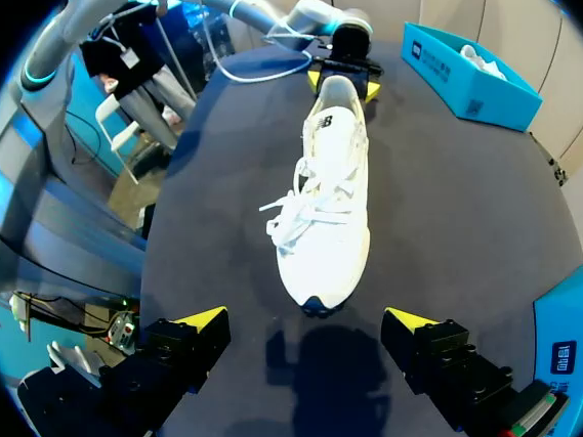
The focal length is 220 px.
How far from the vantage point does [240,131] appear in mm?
404

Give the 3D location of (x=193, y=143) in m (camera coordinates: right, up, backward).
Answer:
(-0.217, 0.166, -0.421)

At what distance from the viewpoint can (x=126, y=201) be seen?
1.573 m

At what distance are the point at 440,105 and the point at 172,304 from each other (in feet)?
2.153

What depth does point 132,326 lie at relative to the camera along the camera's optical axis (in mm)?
673

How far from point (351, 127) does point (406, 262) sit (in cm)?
17.5

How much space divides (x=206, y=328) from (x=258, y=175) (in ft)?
0.914

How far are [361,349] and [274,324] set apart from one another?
0.107m

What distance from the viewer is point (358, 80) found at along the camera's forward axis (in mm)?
321

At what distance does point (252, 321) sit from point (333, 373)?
0.378 feet

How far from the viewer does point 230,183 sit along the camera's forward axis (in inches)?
13.47

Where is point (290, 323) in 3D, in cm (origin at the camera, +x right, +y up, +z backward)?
(-0.3, -12.3, -23.1)

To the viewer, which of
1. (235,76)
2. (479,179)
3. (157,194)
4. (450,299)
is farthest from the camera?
(157,194)

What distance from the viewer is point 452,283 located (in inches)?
8.28

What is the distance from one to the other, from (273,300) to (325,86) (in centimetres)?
28.5

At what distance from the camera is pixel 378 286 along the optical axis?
0.760ft

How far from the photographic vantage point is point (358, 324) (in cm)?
21.6

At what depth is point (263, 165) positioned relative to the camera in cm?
34.6

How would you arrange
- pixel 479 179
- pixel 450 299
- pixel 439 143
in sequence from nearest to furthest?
pixel 450 299 → pixel 479 179 → pixel 439 143

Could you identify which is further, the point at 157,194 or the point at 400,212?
the point at 157,194

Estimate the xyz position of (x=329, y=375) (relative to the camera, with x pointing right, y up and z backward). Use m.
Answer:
(0.040, -0.177, -0.194)

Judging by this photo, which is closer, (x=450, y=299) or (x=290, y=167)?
(x=450, y=299)
